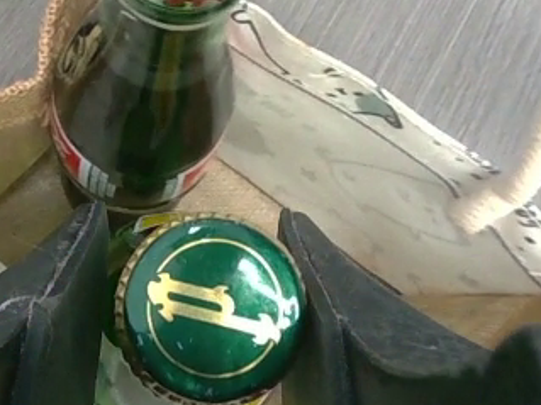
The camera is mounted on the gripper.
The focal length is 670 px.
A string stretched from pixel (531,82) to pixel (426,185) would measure 21 cm.
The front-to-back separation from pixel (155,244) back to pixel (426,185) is 14 cm.
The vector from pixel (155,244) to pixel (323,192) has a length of 21 cm.
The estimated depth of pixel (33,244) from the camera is 32 cm.
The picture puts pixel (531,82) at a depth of 41 cm.
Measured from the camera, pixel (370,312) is 9 cm away.
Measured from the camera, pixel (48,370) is 8 cm away.
